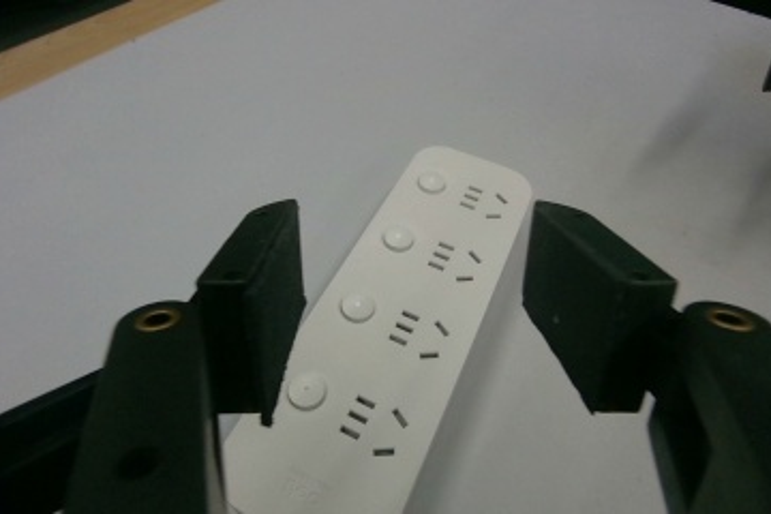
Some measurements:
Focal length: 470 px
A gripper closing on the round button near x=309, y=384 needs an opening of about 1.4 cm.
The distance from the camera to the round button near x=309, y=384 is 17.9 cm.
